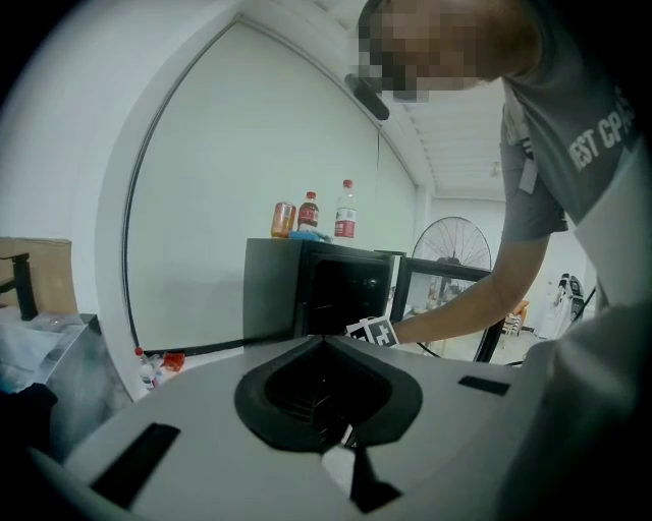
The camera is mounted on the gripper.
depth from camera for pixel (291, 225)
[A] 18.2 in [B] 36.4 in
[A]
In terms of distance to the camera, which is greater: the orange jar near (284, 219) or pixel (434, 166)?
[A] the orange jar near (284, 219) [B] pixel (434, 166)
[B]
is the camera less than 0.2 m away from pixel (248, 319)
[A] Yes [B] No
[B]
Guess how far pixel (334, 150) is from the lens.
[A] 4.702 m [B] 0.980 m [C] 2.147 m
[B]
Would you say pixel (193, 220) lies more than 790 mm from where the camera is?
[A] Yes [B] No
[B]
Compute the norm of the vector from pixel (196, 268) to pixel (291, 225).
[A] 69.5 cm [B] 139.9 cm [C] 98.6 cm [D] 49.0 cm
[D]
